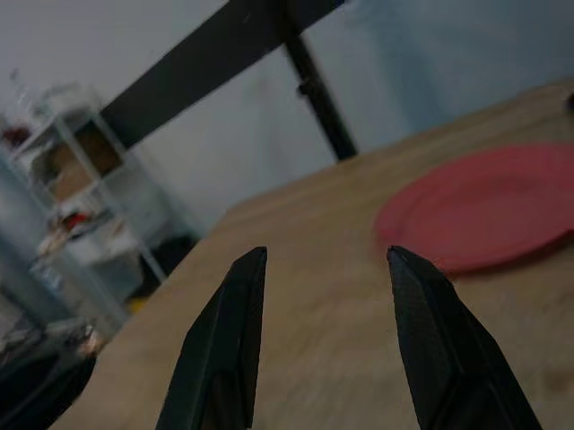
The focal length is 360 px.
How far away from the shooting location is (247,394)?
0.072 meters

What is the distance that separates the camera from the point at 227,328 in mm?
72

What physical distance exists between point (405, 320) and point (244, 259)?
0.044 m

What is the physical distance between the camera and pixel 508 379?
64mm

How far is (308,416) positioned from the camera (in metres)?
0.232

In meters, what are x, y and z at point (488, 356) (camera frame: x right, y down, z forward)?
(0.037, 0.027, 0.068)

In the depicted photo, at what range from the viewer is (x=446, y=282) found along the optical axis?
3.30 inches

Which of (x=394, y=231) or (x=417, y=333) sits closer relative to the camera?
(x=417, y=333)

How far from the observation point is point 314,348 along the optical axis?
284 mm

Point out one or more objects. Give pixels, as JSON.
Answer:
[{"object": "red plate", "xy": [489, 207]}]

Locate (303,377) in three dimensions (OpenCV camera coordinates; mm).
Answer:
(12, 122, 264)

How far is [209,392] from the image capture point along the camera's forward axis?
62 mm

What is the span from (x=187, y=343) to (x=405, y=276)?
0.179 ft

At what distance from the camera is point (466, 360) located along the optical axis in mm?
66

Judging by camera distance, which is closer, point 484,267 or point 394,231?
point 484,267

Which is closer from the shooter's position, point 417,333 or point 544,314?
point 417,333

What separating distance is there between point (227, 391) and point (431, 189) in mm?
375

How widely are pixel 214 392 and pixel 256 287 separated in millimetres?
26
